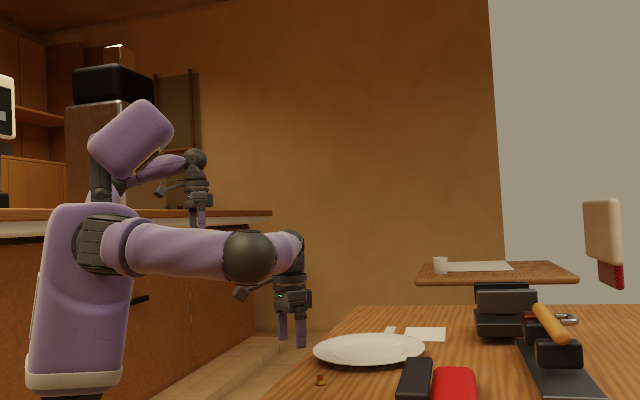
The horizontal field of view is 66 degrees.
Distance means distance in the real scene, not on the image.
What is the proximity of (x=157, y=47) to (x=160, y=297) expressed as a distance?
3158 millimetres

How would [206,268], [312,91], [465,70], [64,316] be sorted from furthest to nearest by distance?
1. [312,91]
2. [465,70]
3. [64,316]
4. [206,268]

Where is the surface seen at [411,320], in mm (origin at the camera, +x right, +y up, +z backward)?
(256, -337, -1376)

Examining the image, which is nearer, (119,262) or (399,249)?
(119,262)

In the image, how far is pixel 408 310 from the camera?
1.521 meters

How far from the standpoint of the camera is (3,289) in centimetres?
195.8

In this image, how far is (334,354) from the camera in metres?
1.049

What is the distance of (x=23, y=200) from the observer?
4.249m

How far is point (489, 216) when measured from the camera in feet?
13.906

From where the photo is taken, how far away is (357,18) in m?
4.585

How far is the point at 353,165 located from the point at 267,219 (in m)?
0.938

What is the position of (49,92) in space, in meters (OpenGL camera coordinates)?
(-2.793, 1.110, -5.073)

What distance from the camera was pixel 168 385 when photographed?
300.7 centimetres

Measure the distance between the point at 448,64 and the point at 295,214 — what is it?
1.950 metres

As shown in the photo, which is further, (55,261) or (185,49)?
(185,49)

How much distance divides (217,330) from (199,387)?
704mm

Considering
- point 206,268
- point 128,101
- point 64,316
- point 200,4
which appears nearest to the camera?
point 206,268

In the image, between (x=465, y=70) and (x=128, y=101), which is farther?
(x=465, y=70)

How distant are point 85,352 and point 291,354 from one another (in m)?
3.213

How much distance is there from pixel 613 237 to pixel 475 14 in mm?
2802

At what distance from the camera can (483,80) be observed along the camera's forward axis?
4.278 metres

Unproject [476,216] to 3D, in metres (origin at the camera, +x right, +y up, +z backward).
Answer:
(1.359, -0.143, -4.267)

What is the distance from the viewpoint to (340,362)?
96.6cm
